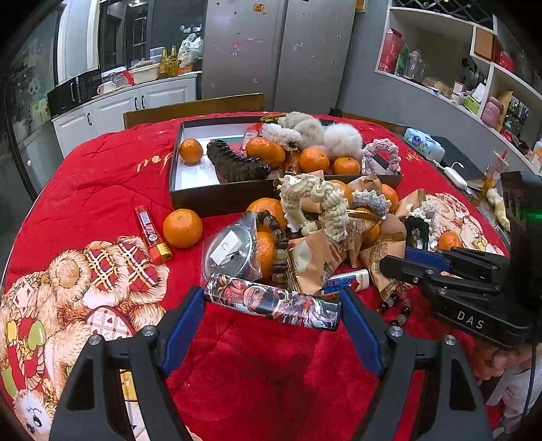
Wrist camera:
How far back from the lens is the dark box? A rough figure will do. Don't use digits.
nineteen centimetres
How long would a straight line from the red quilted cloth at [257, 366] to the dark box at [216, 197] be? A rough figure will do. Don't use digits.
fifteen centimetres
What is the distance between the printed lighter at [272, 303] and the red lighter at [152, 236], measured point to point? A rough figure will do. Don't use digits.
fourteen centimetres
